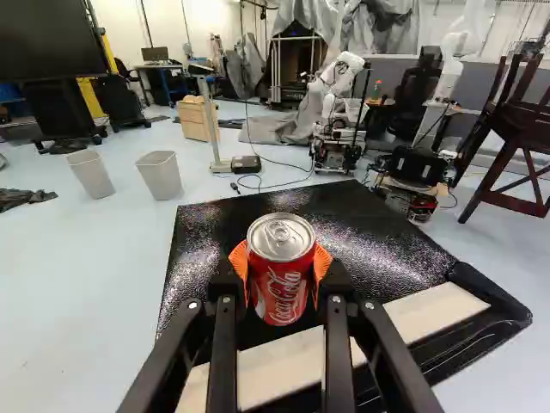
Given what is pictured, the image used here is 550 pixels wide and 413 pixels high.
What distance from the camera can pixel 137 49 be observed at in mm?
5263

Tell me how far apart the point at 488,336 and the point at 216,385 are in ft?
1.148

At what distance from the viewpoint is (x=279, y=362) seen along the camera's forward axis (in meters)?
0.226

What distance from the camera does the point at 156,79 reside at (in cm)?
564.9

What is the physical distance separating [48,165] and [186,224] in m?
3.600

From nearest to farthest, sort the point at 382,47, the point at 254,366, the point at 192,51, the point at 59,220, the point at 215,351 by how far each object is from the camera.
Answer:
the point at 215,351 → the point at 254,366 → the point at 59,220 → the point at 382,47 → the point at 192,51

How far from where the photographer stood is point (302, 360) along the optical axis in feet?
0.744

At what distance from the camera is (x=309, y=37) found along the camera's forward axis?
151.85 inches

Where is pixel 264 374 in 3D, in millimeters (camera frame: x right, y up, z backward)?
(-19, -170, -216)

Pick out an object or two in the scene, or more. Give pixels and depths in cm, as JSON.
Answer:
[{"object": "red can", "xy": [279, 288], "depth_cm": 17.7}]

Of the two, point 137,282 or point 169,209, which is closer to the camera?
point 137,282

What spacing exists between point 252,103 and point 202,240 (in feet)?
22.225

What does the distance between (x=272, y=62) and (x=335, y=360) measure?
228.57 inches

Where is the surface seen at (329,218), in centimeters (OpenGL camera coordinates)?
(10.0, -0.9, -43.4)

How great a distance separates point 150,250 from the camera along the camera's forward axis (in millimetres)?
1405

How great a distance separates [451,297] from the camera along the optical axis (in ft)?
0.938

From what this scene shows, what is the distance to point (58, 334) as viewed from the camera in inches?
37.01

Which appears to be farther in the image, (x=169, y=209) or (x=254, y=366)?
(x=169, y=209)
